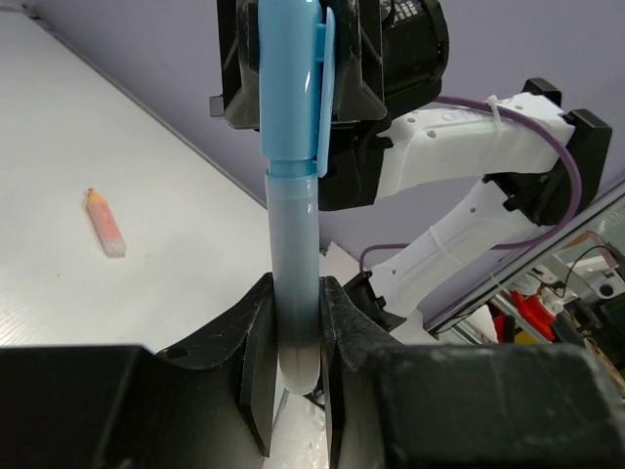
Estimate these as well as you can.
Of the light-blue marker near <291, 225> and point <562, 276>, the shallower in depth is the light-blue marker near <291, 225>.
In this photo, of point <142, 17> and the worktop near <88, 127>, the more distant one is point <142, 17>.
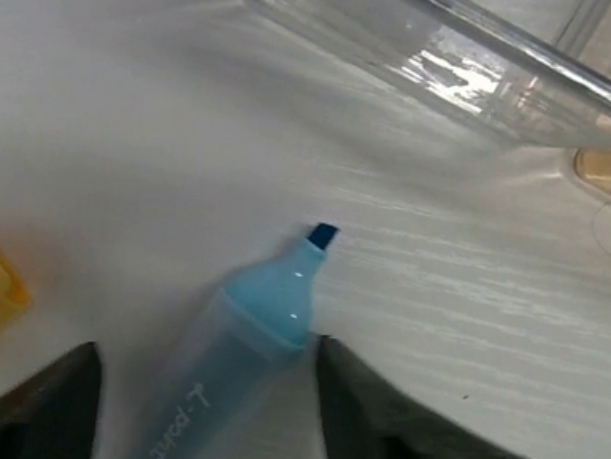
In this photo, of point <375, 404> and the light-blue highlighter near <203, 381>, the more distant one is the light-blue highlighter near <203, 381>.
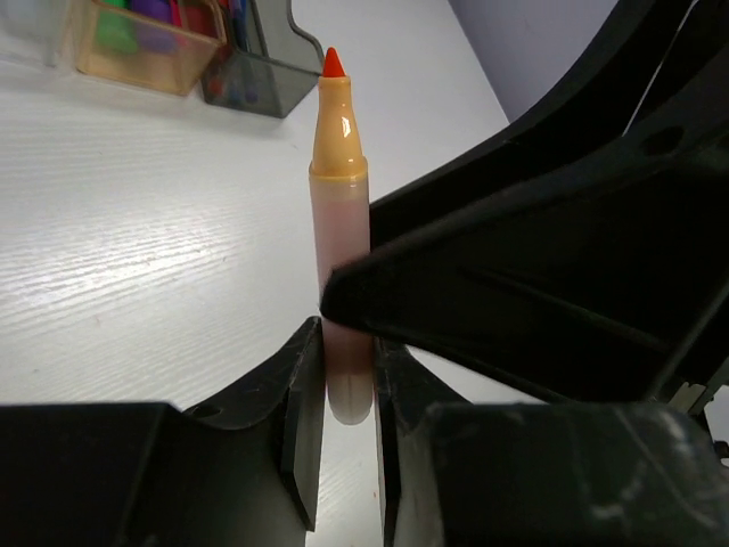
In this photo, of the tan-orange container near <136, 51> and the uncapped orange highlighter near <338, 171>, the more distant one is the tan-orange container.
